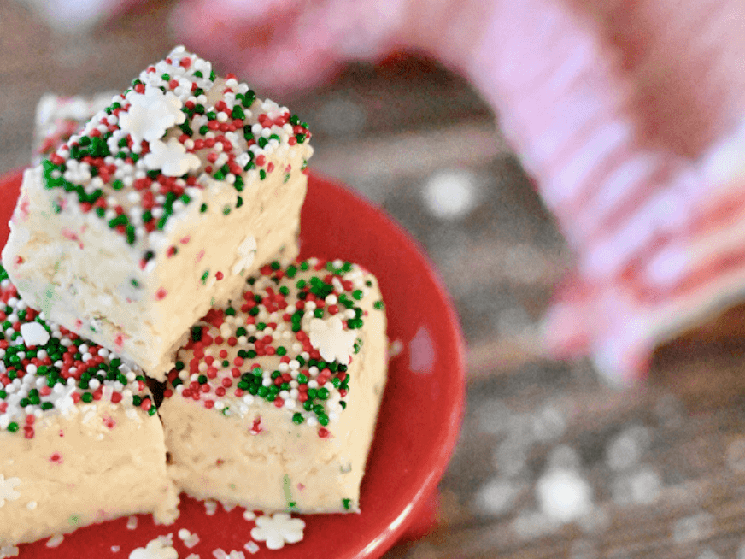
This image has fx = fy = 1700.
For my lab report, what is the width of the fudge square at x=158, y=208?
Approx. 0.039 m.

